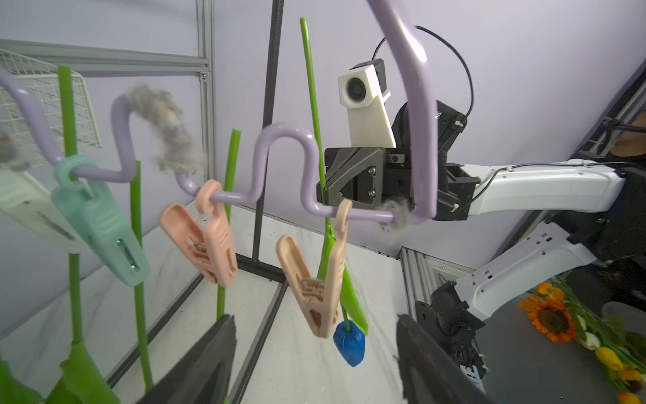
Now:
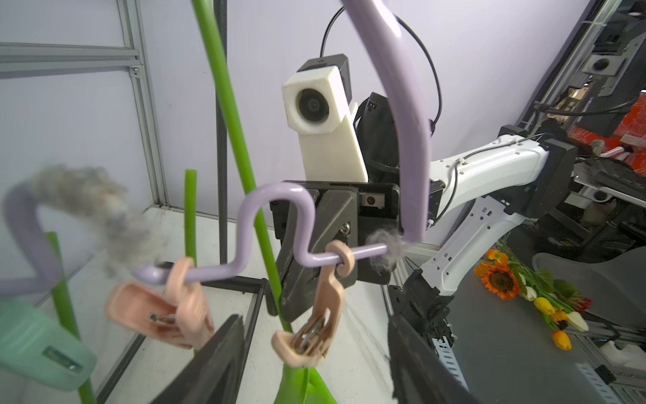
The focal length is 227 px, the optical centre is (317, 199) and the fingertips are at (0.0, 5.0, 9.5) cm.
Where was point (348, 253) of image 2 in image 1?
[350, 204]
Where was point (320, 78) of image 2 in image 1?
[361, 70]
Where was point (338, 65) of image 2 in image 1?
[374, 64]
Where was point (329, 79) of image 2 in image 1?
[366, 71]
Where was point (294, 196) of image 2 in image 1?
[299, 134]
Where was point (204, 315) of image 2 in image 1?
[226, 247]
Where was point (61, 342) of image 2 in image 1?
[129, 241]
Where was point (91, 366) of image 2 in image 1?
[144, 271]
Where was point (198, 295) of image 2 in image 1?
[223, 223]
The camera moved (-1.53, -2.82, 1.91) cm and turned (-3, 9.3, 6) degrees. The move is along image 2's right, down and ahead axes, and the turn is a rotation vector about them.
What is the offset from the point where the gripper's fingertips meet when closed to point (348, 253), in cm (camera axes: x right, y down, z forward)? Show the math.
In image 1: (350, 204)
Lens distortion: small
With the camera's turn undone = (350, 204) rotated by (3, -9.3, -6) degrees = (313, 191)
Shift in y = 191 - 253 = -62 px
Pixels from centre = 191 - 199 = -8 px
Depth = (focal length * move down - pixels from centre * move ahead) / shift = (227 * (-2.82) - (-8) * 1.91) / (-62) = (-640.14 - (-15.28)) / (-62) = -624.86 / (-62) = 10.1 cm
Right of the camera = (x - centre x) * depth / focal length = (348 - 317) * 10.1 / 227 = 1.4 cm
Down from the camera = (y - centre y) * depth / focal length = (253 - 199) * 10.1 / 227 = 2.4 cm
Offset = (right, down, depth) - fingertips = (1.4, 2.4, 10.1) - (0.0, 5.0, 9.5) = (1.4, -2.6, 0.6) cm
Between the fingers? no
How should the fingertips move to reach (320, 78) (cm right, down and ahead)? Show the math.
In image 1: (361, 70)
Lens distortion: small, but non-square pixels can throw off triangulation
Estimated depth: about 12.8 cm
Right of the camera: about 0.1 cm
Down from the camera: about -6.4 cm
Offset = (right, down, depth) - fingertips = (0.1, -6.4, 12.8) - (0.0, 5.0, 9.5) = (0.1, -11.4, 3.3) cm
Between the fingers? no
